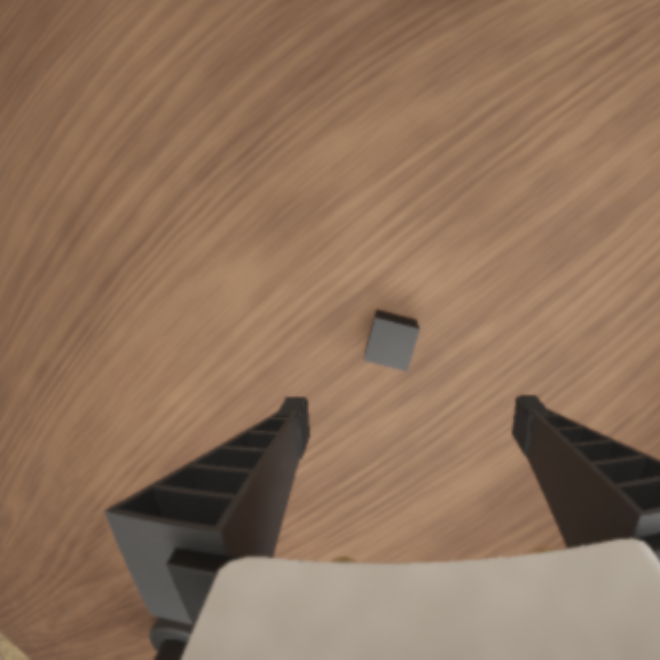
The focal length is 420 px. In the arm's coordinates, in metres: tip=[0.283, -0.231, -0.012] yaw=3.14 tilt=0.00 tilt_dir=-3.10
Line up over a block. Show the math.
Block: pixel (392, 341)
Going straight down, the gripper lands at: (405, 365)
Error right in the picture: about -0.007 m
Error up in the picture: about 0.012 m
Picture right, in the arm's axes = (cos(yaw), sin(yaw)) = (cos(3.14), sin(3.14)) = (-1.000, 0.002)
Picture up, in the arm's axes = (-sin(yaw), cos(yaw)) = (-0.002, -1.000)
Move = error right * picture right + error up * picture up = -0.007 * (-1.000, 0.002) + 0.012 * (-0.002, -1.000) = (0.007, -0.012) m
Target = tip + move = (0.283, -0.231) + (0.007, -0.012) = (0.290, -0.243) m
Length of the move = sqrt(0.007^2 + (-0.012)^2) = 0.014 m
Lined up before the move (within 0.02 m)? 0.014 < 0.02, so yes
